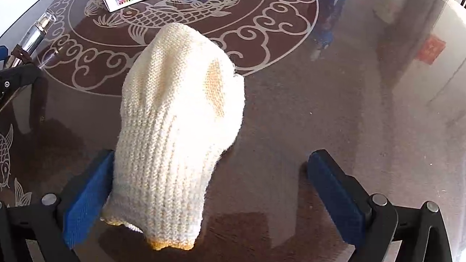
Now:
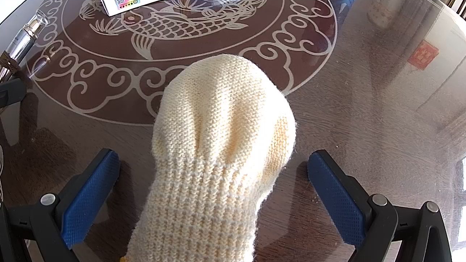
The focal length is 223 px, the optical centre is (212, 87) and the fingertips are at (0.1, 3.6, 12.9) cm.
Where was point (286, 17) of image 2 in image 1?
[268, 4]
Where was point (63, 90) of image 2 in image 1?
[68, 73]
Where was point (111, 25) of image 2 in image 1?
[111, 19]
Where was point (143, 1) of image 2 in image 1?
out of view
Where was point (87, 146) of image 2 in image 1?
[86, 117]
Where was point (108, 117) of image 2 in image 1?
[105, 92]
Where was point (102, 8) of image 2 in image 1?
[104, 5]
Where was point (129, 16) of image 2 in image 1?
[127, 11]
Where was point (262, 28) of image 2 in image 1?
[244, 14]
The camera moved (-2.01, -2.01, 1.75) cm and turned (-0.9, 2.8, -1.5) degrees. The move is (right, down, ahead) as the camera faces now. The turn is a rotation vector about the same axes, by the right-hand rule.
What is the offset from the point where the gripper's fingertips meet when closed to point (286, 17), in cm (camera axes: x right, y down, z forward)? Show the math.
In image 1: (268, 4)
Lens distortion: small
With the camera's turn undone = (268, 4) rotated by (0.9, -2.8, 1.5) degrees = (259, 2)
Shift in x = 259 - 286 = -27 px
Pixels from centre = 259 - 212 = 47 px
Depth = (focal length * move right - pixels from centre * move ahead) / shift = (223 * (-2.01) - 47 * 1.75) / (-27) = (-448.23 - 82.25) / (-27) = -530.48 / (-27) = 19.6 cm
Right of the camera ~ 7.0 cm
Down from the camera ~ -6.6 cm
Offset = (right, down, depth) - fingertips = (7.0, -6.6, 19.6) - (0.1, 3.6, 12.9) = (6.9, -10.2, 6.7) cm
Between the fingers? no
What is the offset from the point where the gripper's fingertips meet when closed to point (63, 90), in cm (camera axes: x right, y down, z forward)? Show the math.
In image 1: (68, 73)
Lens distortion: too large to triangulate
Depth by eye ~ 14.2 cm
Right of the camera ~ -11.3 cm
Down from the camera ~ 0.2 cm
Offset = (right, down, depth) - fingertips = (-11.3, 0.2, 14.2) - (0.1, 3.6, 12.9) = (-11.4, -3.4, 1.3) cm
Between the fingers? no
